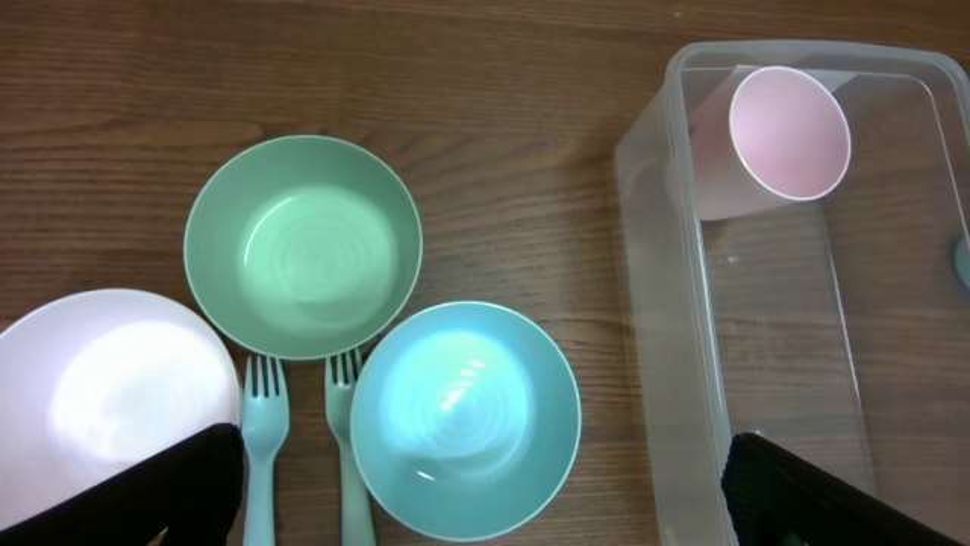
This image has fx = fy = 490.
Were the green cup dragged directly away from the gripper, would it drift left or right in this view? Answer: left
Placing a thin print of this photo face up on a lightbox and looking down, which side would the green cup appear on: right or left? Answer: left
